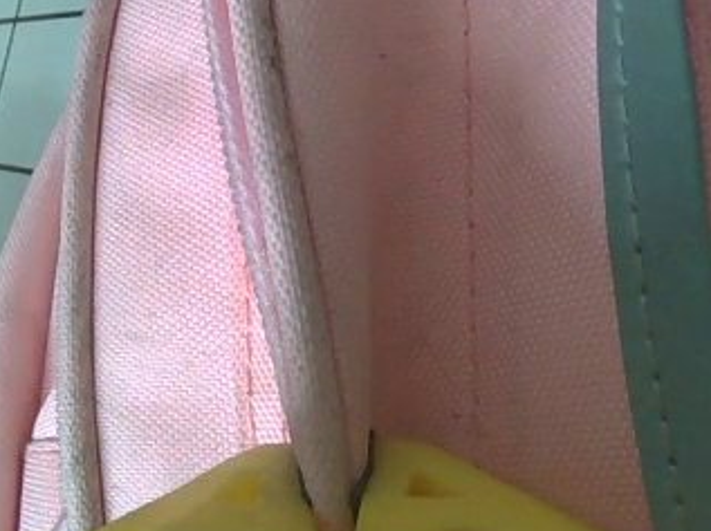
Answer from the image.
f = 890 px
Query: what is distance of the surface at [653, 496] to the camera
Measure in centimetres. Roughly is fine.
Result: 9
Query: So how far away from us is the surface at [660, 225] in this picture? Measure in centimetres. Roughly is fine.
Result: 9
Query: Estimate how far from the lens the surface at [279, 182] is. Measure in centimetres. Roughly is fine.
Result: 9
Query: Where along the depth axis is the surface at [142, 375], counting from the camera? Measure in centimetres. Roughly is fine.
Result: 12
Query: What's the distance between the surface at [279, 182] and the surface at [653, 496]? Measure in centimetres. Roughly is fine.
Result: 5
Query: How far away from the viewer does the surface at [153, 43] sit? Measure in centimetres. Roughly is fine.
Result: 12
